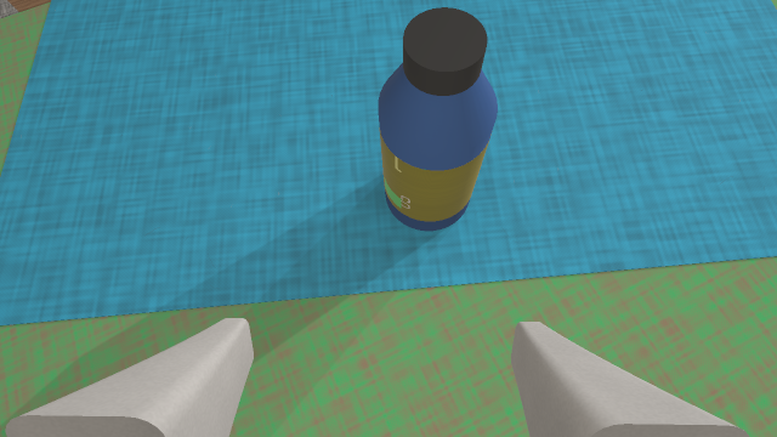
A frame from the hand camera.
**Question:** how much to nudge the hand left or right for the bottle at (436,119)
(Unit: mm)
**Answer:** right 20

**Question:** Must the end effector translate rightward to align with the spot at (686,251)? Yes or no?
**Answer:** Yes

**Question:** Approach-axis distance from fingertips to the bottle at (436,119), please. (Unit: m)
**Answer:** 0.073

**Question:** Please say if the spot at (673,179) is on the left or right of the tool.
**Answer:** right

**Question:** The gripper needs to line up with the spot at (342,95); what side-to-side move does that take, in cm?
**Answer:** left 3.2

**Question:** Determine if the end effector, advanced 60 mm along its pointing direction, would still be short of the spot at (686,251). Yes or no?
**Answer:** Yes

